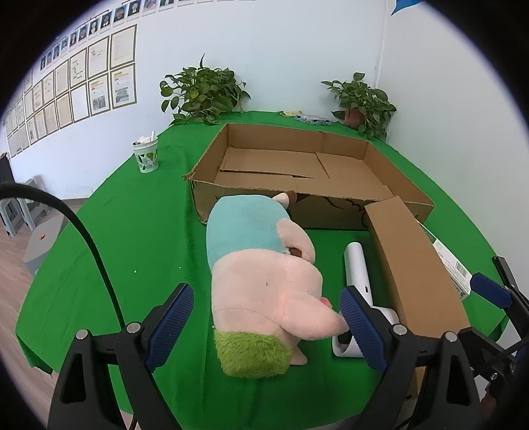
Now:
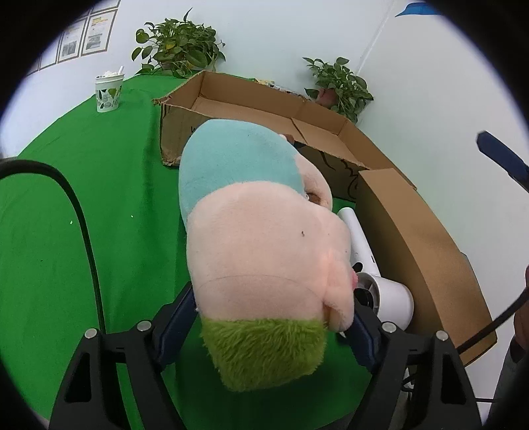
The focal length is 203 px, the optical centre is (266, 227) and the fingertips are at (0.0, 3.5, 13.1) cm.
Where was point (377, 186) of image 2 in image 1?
[377, 220]
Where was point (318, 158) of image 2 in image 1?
[323, 203]
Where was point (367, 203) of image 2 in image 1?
[372, 235]
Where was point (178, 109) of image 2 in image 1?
[202, 183]
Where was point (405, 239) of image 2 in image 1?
[392, 269]
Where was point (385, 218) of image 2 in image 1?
[381, 250]
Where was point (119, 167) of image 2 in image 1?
[166, 227]
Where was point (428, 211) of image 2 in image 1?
[425, 239]
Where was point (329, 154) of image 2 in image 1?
[333, 197]
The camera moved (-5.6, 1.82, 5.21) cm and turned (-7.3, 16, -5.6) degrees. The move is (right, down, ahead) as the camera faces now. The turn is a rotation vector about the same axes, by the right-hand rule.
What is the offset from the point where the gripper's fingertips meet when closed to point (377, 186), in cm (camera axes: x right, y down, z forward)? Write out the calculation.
In image 1: (377, 220)
Lens distortion: significant, but it mostly cancels in the depth
With the camera's turn undone = (377, 220) rotated by (7.3, -16, 5.6) degrees = (314, 203)
Shift in x = 314 - 377 = -63 px
Pixels from centre = 314 - 266 = 48 px
Depth = (focal length * move right - pixels from centre * move ahead) / shift = (203 * (-5.6) - 48 * 5.21) / (-63) = (-1136.8 - 250.08) / (-63) = -1386.88 / (-63) = 22.0 cm
Right of the camera ~ 13.7 cm
Down from the camera ~ -5.1 cm
From the fingertips = (right, down, depth) - fingertips = (13.7, -5.1, 22.0) - (0.0, 3.5, 13.1) = (13.7, -8.6, 8.9) cm
Is that point where the fingertips would close? no
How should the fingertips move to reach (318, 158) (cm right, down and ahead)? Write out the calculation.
In image 1: (323, 203)
Lens distortion: small
With the camera's turn undone = (323, 203) rotated by (7.3, -16, 5.6) degrees = (269, 180)
Shift in x = 269 - 318 = -49 px
Pixels from centre = 269 - 266 = 3 px
Depth = (focal length * move right - pixels from centre * move ahead) / shift = (203 * (-5.6) - 3 * 5.21) / (-49) = (-1136.8 - 15.63) / (-49) = -1152.43 / (-49) = 23.5 cm
Right of the camera ~ 6.5 cm
Down from the camera ~ -8.5 cm
From the fingertips = (right, down, depth) - fingertips = (6.5, -8.5, 23.5) - (0.0, 3.5, 13.1) = (6.5, -12.0, 10.4) cm
Is that point where the fingertips would close? no
